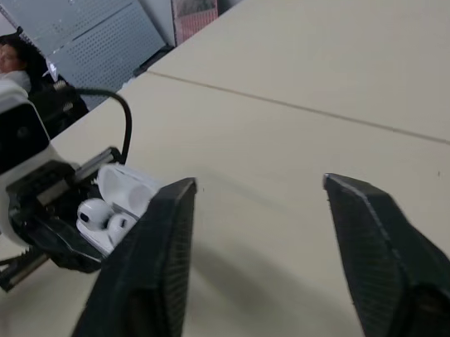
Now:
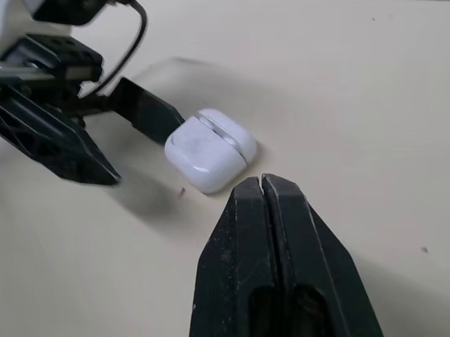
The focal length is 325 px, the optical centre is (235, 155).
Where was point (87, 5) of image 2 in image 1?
moved
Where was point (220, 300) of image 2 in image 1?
on the gripper
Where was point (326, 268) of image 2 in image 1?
on the gripper
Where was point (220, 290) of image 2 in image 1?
on the gripper
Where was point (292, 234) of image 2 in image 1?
on the gripper
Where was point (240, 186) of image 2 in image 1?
on the gripper
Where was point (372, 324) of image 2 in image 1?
on the gripper
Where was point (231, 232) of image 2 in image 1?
on the gripper
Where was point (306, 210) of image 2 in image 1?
on the gripper
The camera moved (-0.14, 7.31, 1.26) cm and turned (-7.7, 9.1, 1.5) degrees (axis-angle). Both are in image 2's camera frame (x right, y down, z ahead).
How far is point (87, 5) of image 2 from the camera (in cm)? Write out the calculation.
Match in image 1: it moved, so can't triangulate
Estimated depth ≈ 18.4 cm
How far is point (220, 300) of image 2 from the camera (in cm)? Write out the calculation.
Match in image 1: it moves with the camera, so can't triangulate
Estimated depth ≈ 5.8 cm
